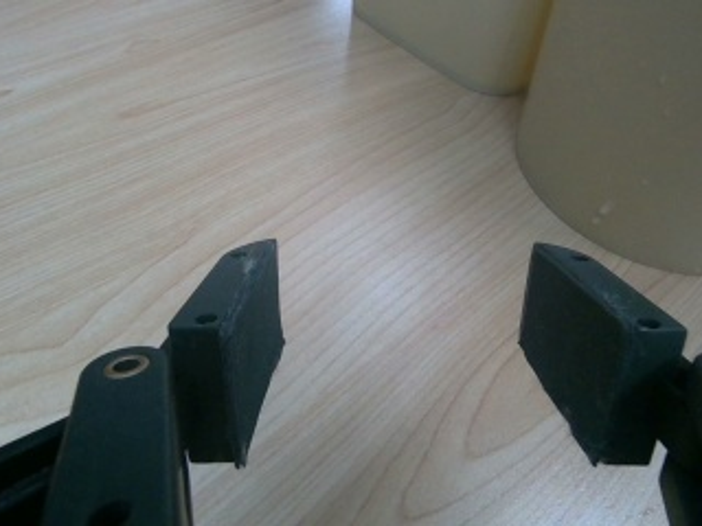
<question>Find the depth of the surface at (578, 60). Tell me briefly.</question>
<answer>The surface at (578, 60) sits 18.1 centimetres from the camera.</answer>
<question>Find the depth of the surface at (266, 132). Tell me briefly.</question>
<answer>The surface at (266, 132) sits 24.1 centimetres from the camera.</answer>
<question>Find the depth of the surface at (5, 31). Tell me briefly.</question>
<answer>The surface at (5, 31) sits 28.5 centimetres from the camera.</answer>
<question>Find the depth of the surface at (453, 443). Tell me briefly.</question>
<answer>The surface at (453, 443) sits 15.3 centimetres from the camera.</answer>
